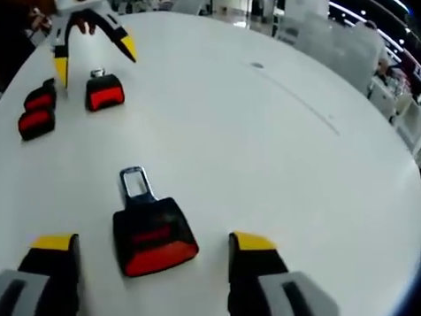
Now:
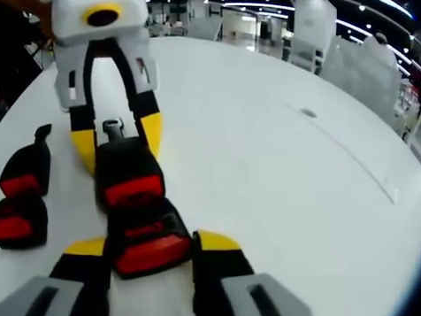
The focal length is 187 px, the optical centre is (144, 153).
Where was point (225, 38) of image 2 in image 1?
[215, 13]
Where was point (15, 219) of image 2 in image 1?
[38, 114]
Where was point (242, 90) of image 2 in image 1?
[203, 50]
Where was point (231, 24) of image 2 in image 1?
[221, 0]
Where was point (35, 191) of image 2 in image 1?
[49, 106]
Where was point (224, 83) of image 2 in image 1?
[189, 46]
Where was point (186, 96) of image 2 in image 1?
[154, 54]
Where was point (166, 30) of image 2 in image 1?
[155, 5]
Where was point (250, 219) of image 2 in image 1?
[182, 111]
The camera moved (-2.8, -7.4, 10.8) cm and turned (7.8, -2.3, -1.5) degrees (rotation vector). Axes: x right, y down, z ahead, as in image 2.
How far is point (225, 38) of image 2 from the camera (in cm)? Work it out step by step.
Match in image 1: (215, 13)
Lens distortion: too large to triangulate
Depth ≈ 450.9 cm
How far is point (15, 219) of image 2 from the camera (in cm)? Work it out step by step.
Match in image 1: (38, 114)
Lens distortion: too large to triangulate
Depth ≈ 11.0 cm
